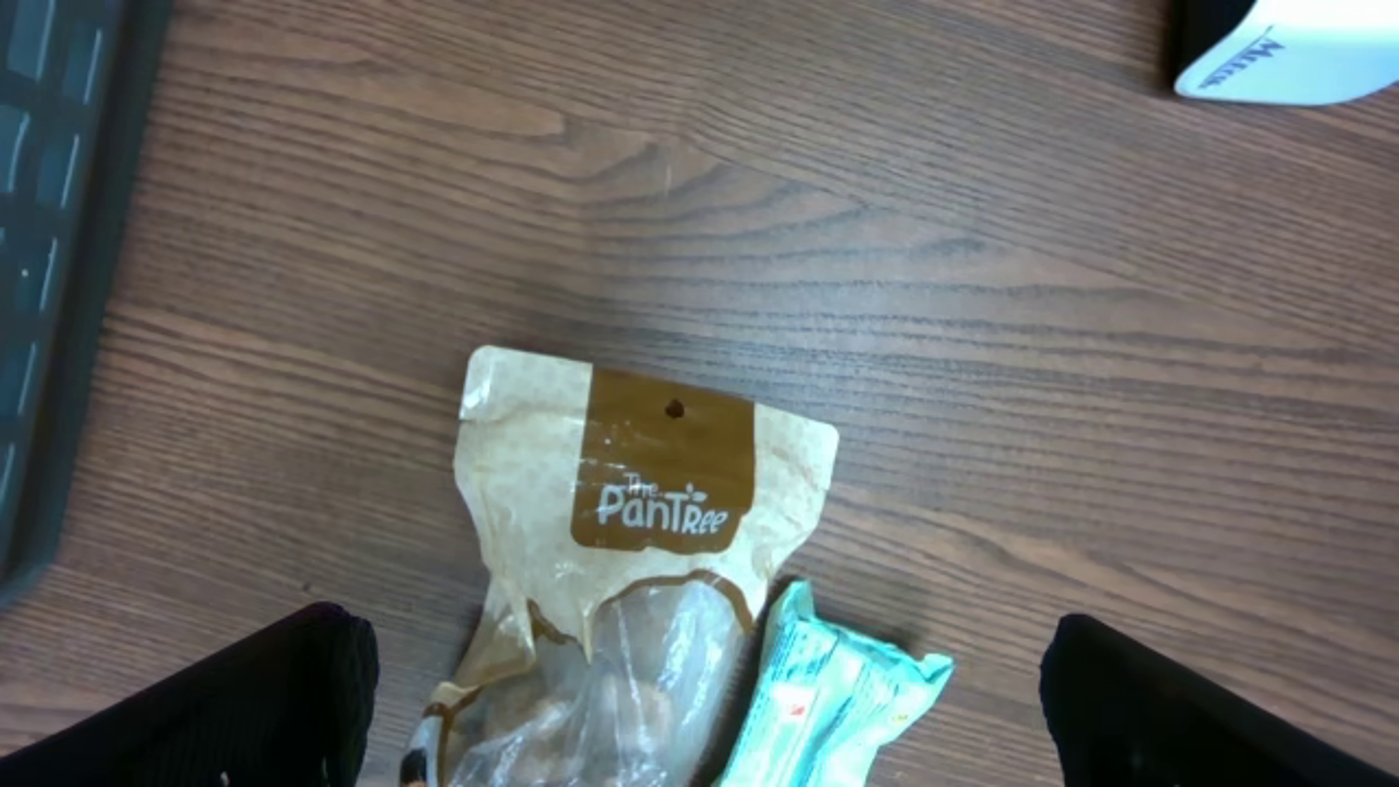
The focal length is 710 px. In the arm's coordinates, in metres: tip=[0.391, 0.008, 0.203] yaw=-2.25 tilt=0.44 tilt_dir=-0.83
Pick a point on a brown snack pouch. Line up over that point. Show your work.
Brown snack pouch: at (643, 482)
Going straight down, the gripper lands at: (665, 481)
Gap right in the picture ≈ -0.008 m
Gap up in the picture ≈ 0.000 m
Picture right, in the arm's axes = (cos(yaw), sin(yaw)) = (cos(-2.25), sin(-2.25)) = (-0.628, -0.778)
Picture up, in the arm's axes = (-sin(yaw), cos(yaw)) = (0.778, -0.628)
Move = gap right × picture right + gap up × picture up = -0.008 × (-0.628, -0.778) + 0.000 × (0.778, -0.628) = (0.005, 0.006) m
Target = tip + move = (0.391, 0.008) + (0.005, 0.006) = (0.396, 0.014) m
Length of the move = √(0.005² + 0.006²) = 0.008 m
Lined up before the move (within 0.02 m)? 0.008 < 0.02, so yes
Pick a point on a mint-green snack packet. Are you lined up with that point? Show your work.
Mint-green snack packet: at (847, 689)
Going straight down, the gripper lands at: (665, 481)
Gap right in the picture ≈ 0.071 m
Gap up in the picture ≈ -0.083 m
Picture right, in the arm's axes = (cos(yaw), sin(yaw)) = (cos(-2.25), sin(-2.25)) = (-0.628, -0.778)
Picture up, in the arm's axes = (-sin(yaw), cos(yaw)) = (0.778, -0.628)
Move = gap right × picture right + gap up × picture up = 0.071 × (-0.628, -0.778) + (-0.083) × (0.778, -0.628) = (-0.109, -0.003) m
Target = tip + move = (0.391, 0.008) + (-0.109, -0.003) = (0.282, 0.005) m
Length of the move = √((-0.109)² + (-0.003)²) = 0.109 m
Lined up (within 0.02 m)? 0.109 ≥ 0.02, so no
